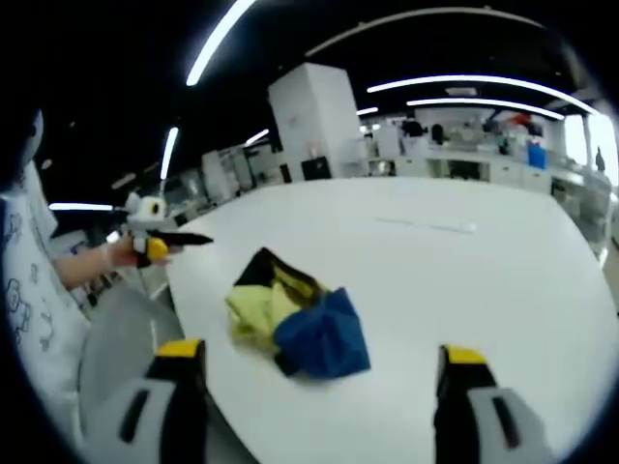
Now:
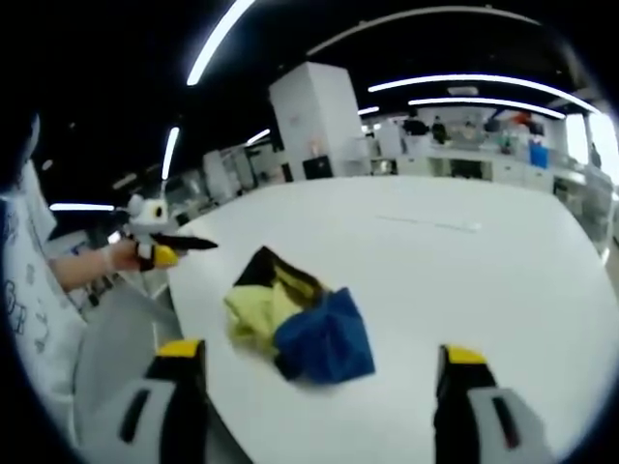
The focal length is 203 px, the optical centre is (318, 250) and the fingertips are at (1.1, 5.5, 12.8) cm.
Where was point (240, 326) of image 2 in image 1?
[241, 325]
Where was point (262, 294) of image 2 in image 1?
[262, 294]
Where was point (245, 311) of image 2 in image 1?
[245, 311]
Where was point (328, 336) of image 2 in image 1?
[325, 335]
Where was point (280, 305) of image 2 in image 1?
[279, 305]
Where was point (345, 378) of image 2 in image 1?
[342, 374]
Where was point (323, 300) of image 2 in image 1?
[321, 299]
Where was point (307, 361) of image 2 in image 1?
[305, 358]
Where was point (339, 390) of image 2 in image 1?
[336, 385]
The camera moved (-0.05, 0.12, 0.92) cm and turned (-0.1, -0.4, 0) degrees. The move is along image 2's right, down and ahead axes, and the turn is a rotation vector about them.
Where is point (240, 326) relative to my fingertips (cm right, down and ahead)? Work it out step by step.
Same point in image 1: (241, 325)
Lens distortion: small
Without the rotation = (241, 325) rotated by (0.1, 0.4, 0) degrees = (243, 324)
Shift in x = 243 - 240 = 3 px, too small to triangulate
Depth ≈ 25.3 cm
Right of the camera ≈ -10.8 cm
Down from the camera ≈ 10.6 cm
From the fingertips = (right, down, depth) - fingertips = (-10.8, 10.6, 25.3) - (1.1, 5.5, 12.8) = (-11.9, 5.1, 12.5) cm
Would the fingertips close on that exact spot? no
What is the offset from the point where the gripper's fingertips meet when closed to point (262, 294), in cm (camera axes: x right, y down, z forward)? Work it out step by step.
Same point in image 1: (262, 294)
Lens distortion: small
Without the rotation = (262, 294) rotated by (0.1, 0.4, 0) degrees = (264, 294)
Shift in x = 264 - 262 = 2 px, too small to triangulate
Depth ≈ 27.4 cm
Right of the camera ≈ -7.8 cm
Down from the camera ≈ 6.2 cm
From the fingertips = (right, down, depth) - fingertips = (-7.8, 6.2, 27.4) - (1.1, 5.5, 12.8) = (-8.9, 0.7, 14.6) cm
Would the fingertips close on that exact spot? no
